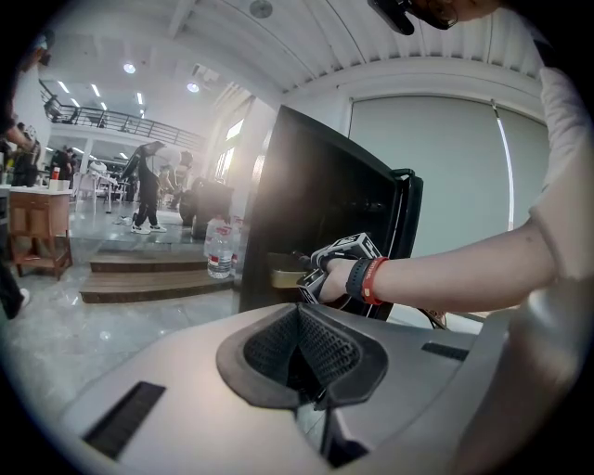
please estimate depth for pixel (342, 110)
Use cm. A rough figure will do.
142 cm
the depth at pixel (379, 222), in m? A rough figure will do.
0.40 m
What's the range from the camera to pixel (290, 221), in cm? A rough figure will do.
58 cm
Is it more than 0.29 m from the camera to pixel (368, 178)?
yep
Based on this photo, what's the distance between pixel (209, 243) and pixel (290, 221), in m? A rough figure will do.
1.47 m
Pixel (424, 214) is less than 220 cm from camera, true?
yep
